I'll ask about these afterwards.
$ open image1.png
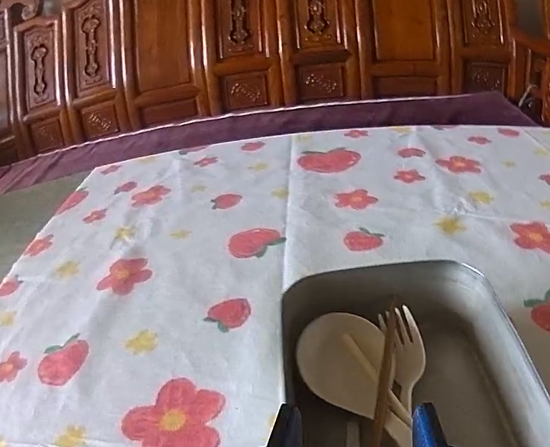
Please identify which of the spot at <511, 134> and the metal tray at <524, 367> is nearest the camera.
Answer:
metal tray at <524, 367>
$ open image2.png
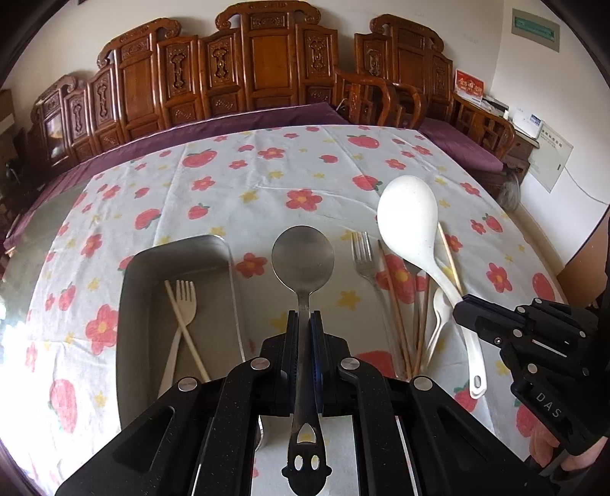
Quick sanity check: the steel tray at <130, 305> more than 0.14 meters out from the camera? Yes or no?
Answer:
yes
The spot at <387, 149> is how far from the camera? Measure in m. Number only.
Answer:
0.482
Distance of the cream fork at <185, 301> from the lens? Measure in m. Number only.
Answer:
0.225
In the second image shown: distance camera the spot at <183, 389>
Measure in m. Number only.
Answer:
0.062
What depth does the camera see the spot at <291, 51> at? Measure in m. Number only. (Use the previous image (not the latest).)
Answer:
1.209
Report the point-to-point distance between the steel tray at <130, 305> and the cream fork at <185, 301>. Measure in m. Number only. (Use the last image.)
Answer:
0.063
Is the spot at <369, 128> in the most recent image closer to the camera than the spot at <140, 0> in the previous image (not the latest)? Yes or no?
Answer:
yes
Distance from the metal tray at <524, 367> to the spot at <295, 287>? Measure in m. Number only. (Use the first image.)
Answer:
0.135
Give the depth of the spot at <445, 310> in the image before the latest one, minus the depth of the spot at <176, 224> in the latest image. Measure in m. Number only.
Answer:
-0.050
